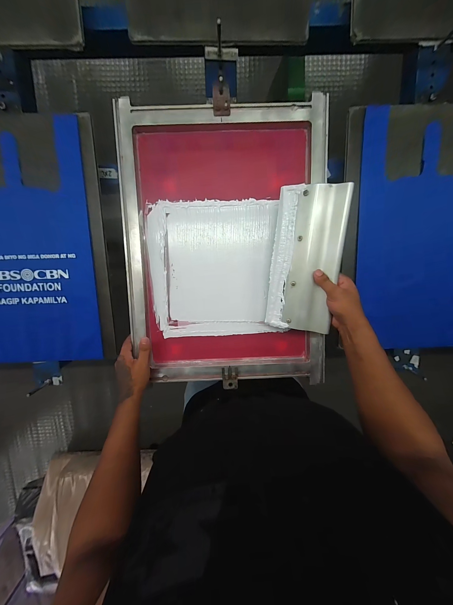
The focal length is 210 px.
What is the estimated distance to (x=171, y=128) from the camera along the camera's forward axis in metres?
0.483

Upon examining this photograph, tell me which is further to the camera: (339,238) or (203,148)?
(203,148)

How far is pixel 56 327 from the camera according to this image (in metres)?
0.581

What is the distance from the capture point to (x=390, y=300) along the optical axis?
1.982ft

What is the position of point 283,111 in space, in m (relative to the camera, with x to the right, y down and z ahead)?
(0.128, -0.425, 0.476)

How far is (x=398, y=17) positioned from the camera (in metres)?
0.457

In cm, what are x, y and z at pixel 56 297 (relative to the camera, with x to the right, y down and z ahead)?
(-44.8, -1.3, 56.6)

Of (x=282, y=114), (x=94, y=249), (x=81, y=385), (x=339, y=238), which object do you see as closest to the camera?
(x=339, y=238)

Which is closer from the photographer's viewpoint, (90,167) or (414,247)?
(90,167)

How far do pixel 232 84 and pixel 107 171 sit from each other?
0.374 metres

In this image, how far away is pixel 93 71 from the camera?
1.149 m

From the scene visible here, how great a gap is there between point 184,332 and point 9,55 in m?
0.739

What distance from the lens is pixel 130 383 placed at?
0.468 meters

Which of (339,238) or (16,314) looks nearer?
(339,238)

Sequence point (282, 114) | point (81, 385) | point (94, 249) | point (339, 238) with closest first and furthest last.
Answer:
1. point (339, 238)
2. point (282, 114)
3. point (94, 249)
4. point (81, 385)

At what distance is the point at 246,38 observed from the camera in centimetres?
47.6

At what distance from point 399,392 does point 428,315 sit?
0.356m

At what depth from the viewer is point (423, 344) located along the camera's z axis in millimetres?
587

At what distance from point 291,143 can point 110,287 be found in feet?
1.872

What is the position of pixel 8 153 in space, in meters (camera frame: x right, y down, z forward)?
(-0.500, -0.342, 0.492)

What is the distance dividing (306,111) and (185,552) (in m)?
0.732

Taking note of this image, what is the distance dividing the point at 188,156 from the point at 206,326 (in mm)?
407

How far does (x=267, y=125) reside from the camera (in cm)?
48.7
